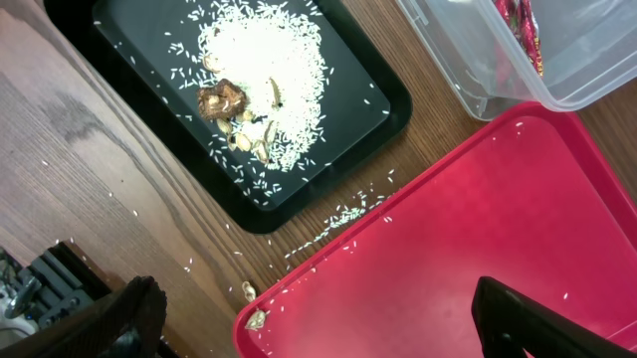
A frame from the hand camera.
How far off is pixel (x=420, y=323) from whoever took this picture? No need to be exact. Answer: approximately 35 cm
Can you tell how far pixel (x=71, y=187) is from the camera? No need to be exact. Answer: approximately 33 cm
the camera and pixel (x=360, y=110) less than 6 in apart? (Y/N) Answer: N
